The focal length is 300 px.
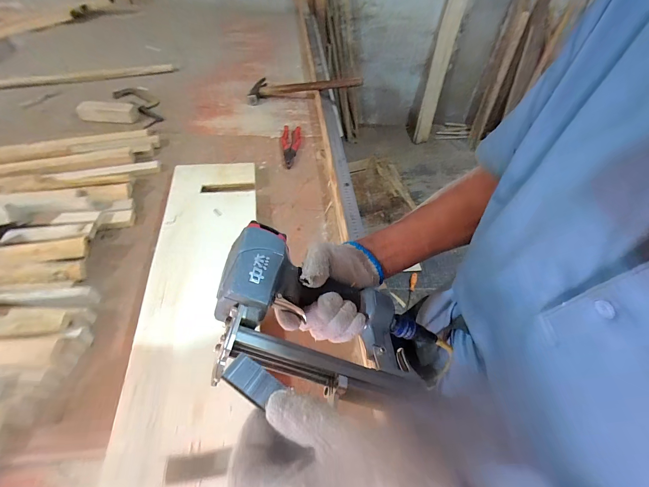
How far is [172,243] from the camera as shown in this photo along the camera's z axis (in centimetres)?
61.7

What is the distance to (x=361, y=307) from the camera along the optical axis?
351mm

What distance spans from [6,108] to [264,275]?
52.60 inches

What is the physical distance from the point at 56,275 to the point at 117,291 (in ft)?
0.324

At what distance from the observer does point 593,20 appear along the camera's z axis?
208mm

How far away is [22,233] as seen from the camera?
0.608 metres

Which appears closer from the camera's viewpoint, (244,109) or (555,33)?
(244,109)

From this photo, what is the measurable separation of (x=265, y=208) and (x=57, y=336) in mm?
439

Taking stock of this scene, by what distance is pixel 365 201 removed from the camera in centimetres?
176.7

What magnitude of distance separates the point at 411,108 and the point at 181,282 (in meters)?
2.169

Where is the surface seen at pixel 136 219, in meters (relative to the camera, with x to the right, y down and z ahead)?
(-0.431, -0.055, 0.695)

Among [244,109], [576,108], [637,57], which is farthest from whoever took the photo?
[244,109]

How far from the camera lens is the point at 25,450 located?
1.377ft

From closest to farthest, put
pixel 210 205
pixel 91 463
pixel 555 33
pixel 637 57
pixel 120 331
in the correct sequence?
pixel 637 57 → pixel 91 463 → pixel 120 331 → pixel 210 205 → pixel 555 33

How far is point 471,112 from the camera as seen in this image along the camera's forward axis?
214.9cm

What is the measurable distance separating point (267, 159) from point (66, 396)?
0.666 meters

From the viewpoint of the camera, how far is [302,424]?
19.4 cm

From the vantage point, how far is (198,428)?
42.9 cm

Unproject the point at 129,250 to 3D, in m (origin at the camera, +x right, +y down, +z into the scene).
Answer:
(-0.412, 0.015, 0.641)

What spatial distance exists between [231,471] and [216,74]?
1.195 m

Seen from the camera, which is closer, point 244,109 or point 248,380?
point 248,380

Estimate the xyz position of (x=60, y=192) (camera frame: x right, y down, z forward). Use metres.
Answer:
(-0.585, -0.113, 0.672)

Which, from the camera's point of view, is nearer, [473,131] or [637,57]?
[637,57]
